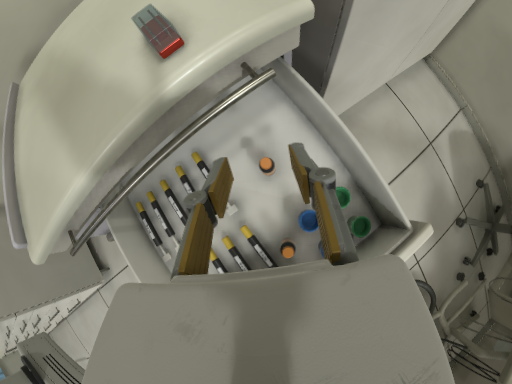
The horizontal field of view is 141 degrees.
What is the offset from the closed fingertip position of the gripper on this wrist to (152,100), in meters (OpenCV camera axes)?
(-0.097, -0.066, -0.011)

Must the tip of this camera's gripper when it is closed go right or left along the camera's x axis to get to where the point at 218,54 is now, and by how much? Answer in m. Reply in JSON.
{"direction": "left", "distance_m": 0.037}

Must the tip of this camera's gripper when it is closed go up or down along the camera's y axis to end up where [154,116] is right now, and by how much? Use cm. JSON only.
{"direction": "up", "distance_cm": 5.6}

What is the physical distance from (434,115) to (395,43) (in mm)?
776

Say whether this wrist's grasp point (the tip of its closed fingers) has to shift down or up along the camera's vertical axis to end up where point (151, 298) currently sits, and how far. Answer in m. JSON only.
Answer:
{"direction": "down", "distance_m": 0.049}

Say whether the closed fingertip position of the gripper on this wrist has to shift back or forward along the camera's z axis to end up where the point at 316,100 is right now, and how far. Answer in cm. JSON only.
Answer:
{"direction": "forward", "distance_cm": 7.1}

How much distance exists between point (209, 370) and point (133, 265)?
304 mm

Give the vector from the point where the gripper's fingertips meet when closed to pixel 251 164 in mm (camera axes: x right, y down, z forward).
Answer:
(-10, -27, 157)

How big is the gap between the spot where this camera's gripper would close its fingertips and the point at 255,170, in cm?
15.7

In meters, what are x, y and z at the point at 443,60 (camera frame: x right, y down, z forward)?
(1.126, -0.790, 0.702)

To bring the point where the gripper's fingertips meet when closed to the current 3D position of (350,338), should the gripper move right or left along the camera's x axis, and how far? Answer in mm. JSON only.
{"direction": "right", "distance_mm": 16}

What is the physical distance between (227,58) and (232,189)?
205mm

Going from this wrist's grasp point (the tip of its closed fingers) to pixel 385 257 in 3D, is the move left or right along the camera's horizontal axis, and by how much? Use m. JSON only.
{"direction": "right", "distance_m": 0.032}

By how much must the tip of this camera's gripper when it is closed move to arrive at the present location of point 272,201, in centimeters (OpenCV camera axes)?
(2.2, 3.2, 15.0)

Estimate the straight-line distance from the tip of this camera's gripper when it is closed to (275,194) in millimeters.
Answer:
154

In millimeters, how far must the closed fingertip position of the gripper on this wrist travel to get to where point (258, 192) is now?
155

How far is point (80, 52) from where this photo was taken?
0.610ft

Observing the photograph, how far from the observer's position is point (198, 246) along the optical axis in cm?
10.5

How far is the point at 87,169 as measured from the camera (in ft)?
0.55

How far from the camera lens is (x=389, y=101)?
2.869ft
